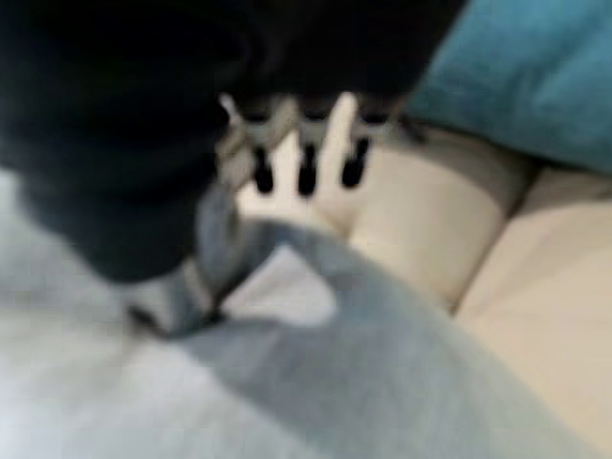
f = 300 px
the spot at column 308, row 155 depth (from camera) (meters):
0.13
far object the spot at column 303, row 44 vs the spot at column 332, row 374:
spot at column 332, row 374
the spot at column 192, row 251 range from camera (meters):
0.08
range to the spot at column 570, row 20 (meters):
0.25
